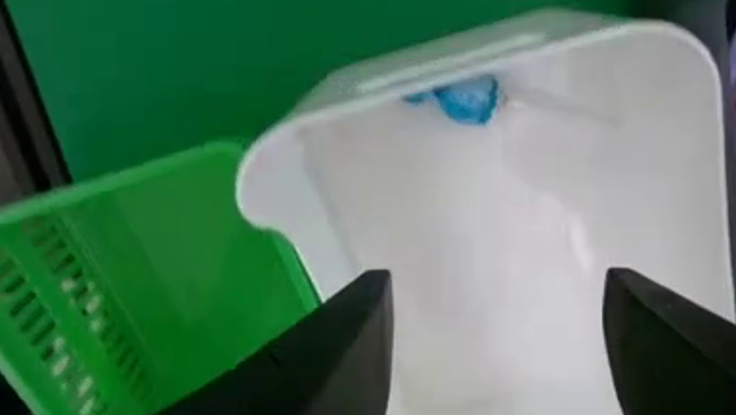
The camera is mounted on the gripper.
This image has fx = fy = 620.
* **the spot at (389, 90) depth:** 0.166 meters.
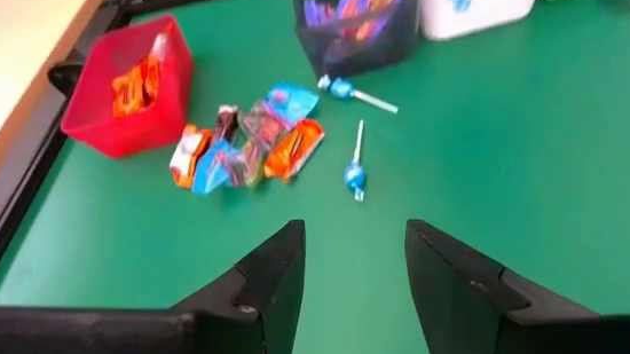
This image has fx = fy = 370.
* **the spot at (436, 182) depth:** 0.339 meters.
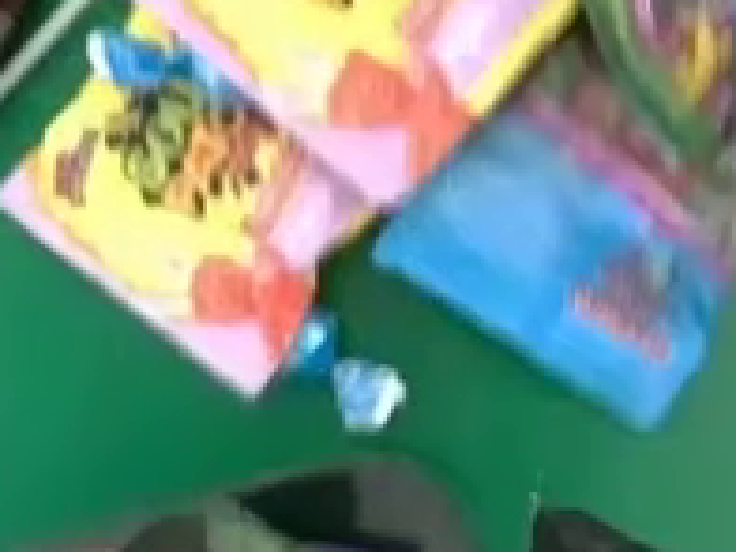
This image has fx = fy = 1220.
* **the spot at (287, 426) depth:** 0.286 meters.
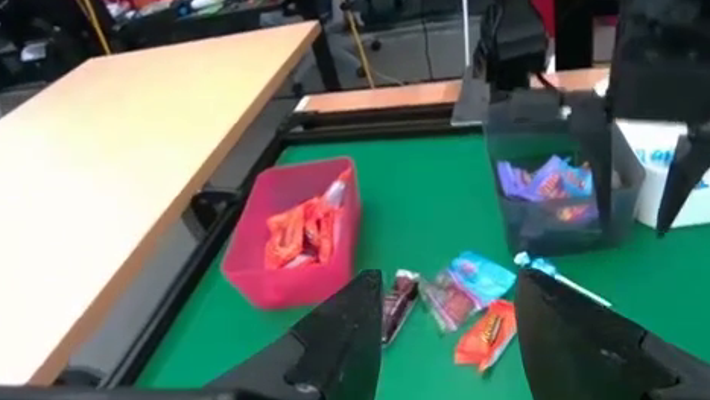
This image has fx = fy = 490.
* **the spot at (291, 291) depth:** 0.513 meters.
